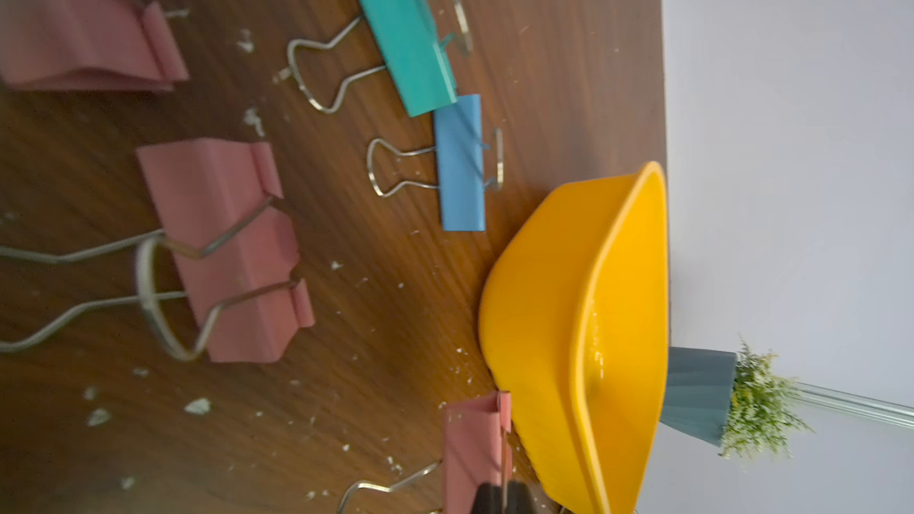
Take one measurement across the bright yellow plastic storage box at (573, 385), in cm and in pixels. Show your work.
Physical size ≈ 20.9 cm
Edge pixels: (573, 183), (573, 511)
Size in the image = 511 − 183 = 328 px
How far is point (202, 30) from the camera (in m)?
0.09
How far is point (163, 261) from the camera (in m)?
0.09
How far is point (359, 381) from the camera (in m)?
0.14
